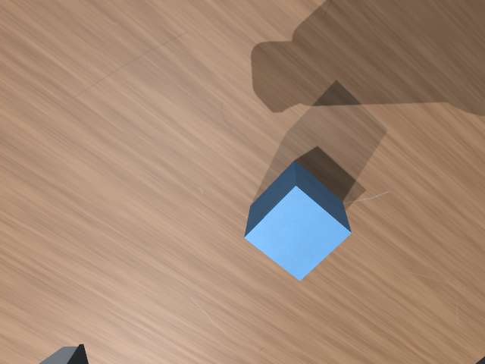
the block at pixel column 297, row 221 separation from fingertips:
4.3 inches
